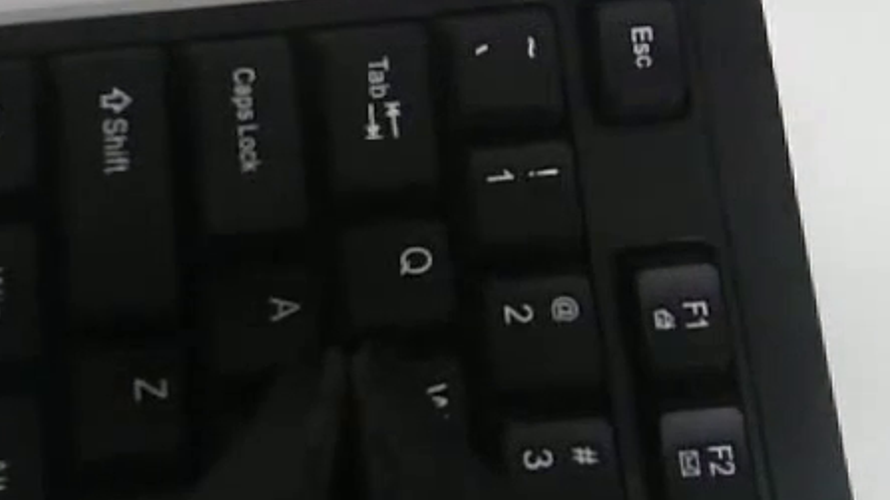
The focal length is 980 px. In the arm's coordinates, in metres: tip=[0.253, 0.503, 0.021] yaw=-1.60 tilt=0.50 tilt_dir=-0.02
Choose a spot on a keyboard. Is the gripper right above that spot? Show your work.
Keyboard: pixel (106, 136)
Spot straight below the gripper: (340, 442)
Offset right in the picture ≈ -0.034 m
Offset up in the picture ≈ 0.043 m
Picture right, in the arm's axes = (cos(yaw), sin(yaw)) = (cos(-1.60), sin(-1.60)) = (-0.029, -1.000)
Picture up, in the arm's axes = (-sin(yaw), cos(yaw)) = (1.000, -0.029)
Move = offset right * picture right + offset up * picture up = -0.034 * (-0.029, -1.000) + 0.043 * (1.000, -0.029) = (0.044, 0.033) m
Goal = tip + move = (0.253, 0.503) + (0.044, 0.033) = (0.297, 0.536) m
Distance to move = sqrt(0.044^2 + 0.033^2) = 0.055 m
Lined up (within 0.02 m)? 0.055 >= 0.02, so no
